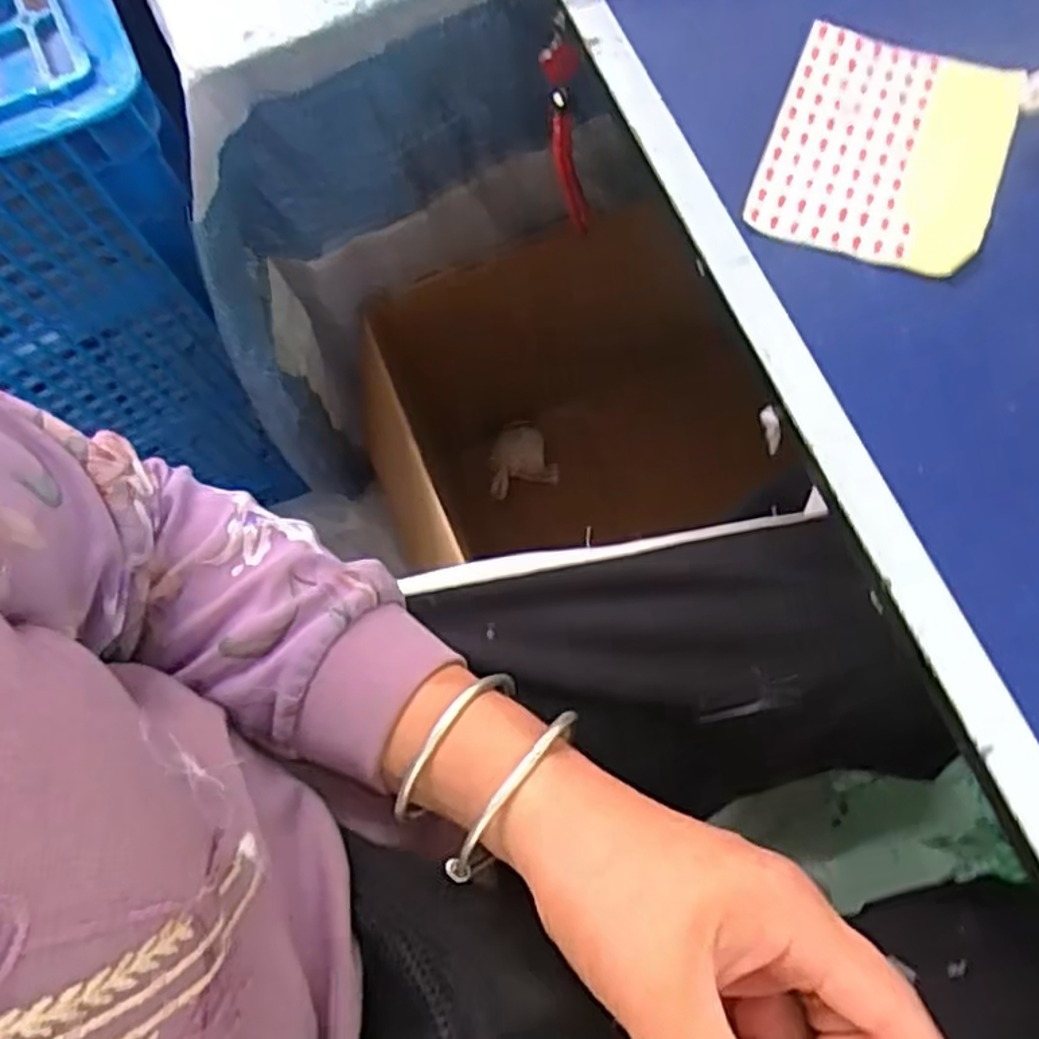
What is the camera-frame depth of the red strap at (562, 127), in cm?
51.6
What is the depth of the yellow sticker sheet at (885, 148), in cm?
37.7
